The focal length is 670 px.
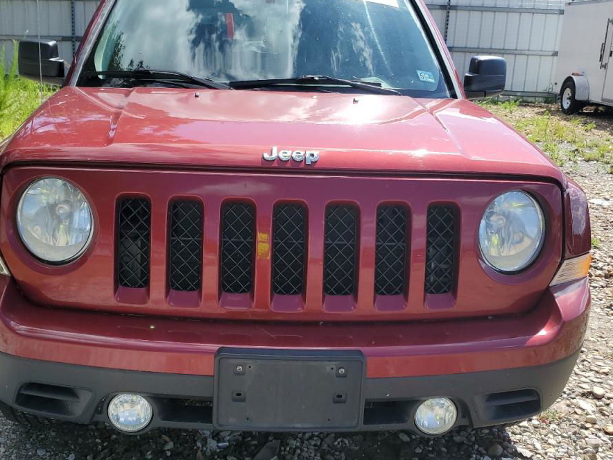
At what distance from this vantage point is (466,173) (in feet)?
6.59

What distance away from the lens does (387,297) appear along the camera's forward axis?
2.05 m

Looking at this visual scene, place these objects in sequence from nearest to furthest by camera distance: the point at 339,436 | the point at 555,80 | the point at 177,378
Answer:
the point at 177,378, the point at 339,436, the point at 555,80

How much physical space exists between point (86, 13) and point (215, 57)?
608 inches

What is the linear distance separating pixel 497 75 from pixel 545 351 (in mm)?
1908

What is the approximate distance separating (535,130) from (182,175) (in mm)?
11479

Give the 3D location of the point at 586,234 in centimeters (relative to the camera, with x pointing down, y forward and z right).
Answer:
(1, 221, 89)

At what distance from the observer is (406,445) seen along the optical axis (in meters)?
2.75

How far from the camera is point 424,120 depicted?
2402 mm

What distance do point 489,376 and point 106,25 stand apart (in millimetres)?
2336

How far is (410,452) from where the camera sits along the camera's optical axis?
8.89 ft

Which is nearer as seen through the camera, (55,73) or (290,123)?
(290,123)

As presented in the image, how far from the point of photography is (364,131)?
2.18 m

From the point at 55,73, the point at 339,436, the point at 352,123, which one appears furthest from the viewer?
the point at 55,73

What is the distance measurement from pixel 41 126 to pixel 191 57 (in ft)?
3.15

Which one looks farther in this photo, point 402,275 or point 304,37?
point 304,37

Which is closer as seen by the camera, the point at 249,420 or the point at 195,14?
the point at 249,420

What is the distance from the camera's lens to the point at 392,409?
80.8 inches

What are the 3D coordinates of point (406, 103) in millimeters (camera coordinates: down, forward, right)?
(-498, 2669, 393)

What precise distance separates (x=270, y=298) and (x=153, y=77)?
1320mm

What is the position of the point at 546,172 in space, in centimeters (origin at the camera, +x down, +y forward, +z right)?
(-17, 208, 72)

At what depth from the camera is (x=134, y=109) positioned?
2.34 metres

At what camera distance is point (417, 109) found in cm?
259
